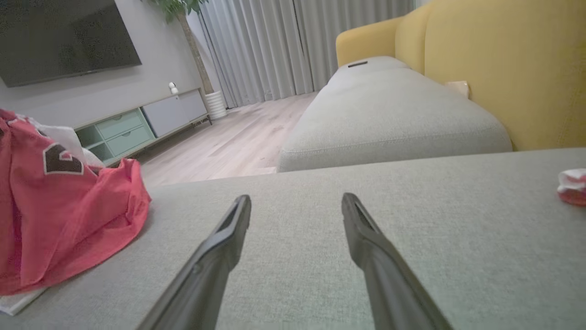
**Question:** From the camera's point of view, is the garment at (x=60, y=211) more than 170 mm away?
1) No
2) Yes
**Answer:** 2

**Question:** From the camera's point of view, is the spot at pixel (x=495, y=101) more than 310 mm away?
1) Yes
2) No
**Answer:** 1

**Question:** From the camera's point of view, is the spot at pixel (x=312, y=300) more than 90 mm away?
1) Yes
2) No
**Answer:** 1

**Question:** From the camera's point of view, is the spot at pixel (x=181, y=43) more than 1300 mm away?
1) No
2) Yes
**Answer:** 2

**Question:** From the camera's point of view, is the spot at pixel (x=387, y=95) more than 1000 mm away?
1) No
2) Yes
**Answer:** 1

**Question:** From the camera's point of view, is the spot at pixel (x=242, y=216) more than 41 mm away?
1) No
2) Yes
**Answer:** 2

